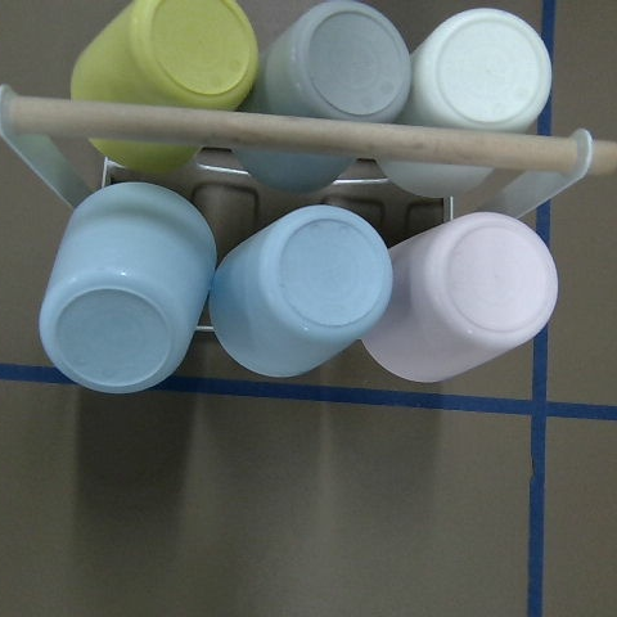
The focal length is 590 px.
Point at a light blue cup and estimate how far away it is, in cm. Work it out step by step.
Pixel: (302, 289)
Endpoints: (261, 231), (340, 350)
Apparent size = sqrt((340 - 261)^2 + (350 - 231)^2) = 143 px
Physical size: about 5.8 cm
Depth = focal length * physical size / apparent size = 590 * 5.8 / 143 = 23.9 cm
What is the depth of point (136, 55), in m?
0.24
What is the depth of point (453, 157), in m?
0.23
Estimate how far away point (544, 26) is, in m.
0.43
